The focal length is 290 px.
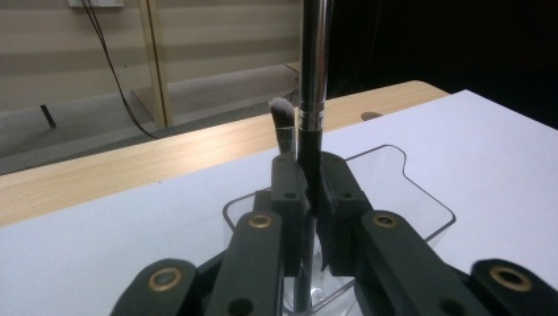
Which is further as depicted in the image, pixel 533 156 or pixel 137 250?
pixel 533 156

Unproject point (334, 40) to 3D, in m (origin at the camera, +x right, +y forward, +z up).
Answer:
(0.250, 1.290, 0.535)

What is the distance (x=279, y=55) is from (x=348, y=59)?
46.3 centimetres

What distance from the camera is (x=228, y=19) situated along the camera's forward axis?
1.367m

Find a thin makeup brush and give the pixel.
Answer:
(311,99)

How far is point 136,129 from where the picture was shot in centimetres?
146.9

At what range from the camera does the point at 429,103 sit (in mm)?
506

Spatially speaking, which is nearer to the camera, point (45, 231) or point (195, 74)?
point (45, 231)

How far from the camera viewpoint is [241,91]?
181.8 centimetres

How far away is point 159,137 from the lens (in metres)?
1.431

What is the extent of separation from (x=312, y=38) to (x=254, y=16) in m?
1.530

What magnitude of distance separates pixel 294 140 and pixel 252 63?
61.98 inches

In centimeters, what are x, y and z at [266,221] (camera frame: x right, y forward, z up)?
(-0.3, 7.1, -1.6)

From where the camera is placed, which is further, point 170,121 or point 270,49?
point 270,49

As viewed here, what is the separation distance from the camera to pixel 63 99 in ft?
3.662

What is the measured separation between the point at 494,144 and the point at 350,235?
1.486ft

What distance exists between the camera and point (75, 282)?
7.68 inches

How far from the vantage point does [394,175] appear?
0.197 m
